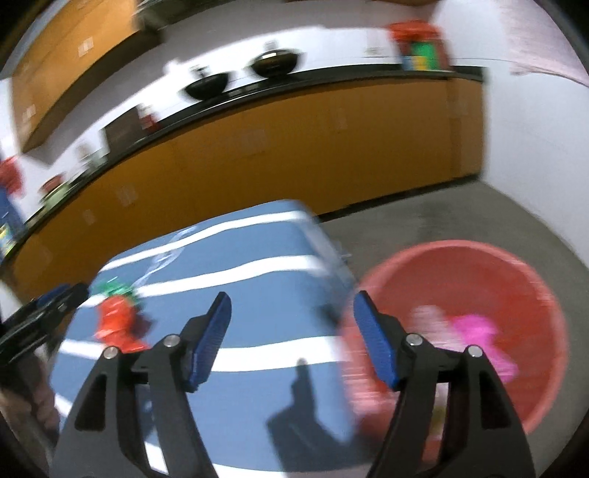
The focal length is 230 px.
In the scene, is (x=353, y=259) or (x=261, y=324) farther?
(x=353, y=259)

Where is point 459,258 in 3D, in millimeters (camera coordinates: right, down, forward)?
(230, 26, 251)

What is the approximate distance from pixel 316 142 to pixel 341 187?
27.5 centimetres

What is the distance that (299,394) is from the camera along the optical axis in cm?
16.0

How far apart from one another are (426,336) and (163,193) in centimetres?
121.5

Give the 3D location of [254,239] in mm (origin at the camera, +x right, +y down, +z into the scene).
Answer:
(-64, -2, 370)

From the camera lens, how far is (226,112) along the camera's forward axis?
866 mm

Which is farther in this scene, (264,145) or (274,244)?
(264,145)

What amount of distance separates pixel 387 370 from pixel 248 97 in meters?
1.047

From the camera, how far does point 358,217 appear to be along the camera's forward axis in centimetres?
122.0

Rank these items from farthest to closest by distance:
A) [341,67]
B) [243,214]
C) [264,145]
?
1. [341,67]
2. [264,145]
3. [243,214]

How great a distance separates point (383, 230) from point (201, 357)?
112.8cm

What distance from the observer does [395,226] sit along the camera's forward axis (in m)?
1.083

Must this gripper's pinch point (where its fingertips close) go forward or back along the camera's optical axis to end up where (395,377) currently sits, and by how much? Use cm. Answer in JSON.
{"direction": "back", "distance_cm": 7.0}

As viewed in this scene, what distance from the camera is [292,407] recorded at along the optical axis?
0.152 m

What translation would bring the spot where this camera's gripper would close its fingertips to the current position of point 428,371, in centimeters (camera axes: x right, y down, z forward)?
(4.3, 0.7, -7.4)

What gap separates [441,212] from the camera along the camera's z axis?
1.067 meters

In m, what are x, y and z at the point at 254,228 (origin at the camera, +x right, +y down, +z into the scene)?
(-0.068, -0.022, 0.398)

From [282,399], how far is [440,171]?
1451mm

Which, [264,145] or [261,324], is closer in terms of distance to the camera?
[261,324]

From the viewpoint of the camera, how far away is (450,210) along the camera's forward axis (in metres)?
1.056

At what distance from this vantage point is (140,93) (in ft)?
3.591

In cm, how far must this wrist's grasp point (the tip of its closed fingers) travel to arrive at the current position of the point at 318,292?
14.1

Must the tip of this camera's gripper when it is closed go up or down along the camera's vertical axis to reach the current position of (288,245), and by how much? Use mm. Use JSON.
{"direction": "up", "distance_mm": 28}

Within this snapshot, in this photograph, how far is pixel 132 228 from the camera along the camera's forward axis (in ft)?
3.610

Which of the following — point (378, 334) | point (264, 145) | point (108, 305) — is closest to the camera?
point (378, 334)

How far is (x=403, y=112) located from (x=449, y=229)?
0.647 metres
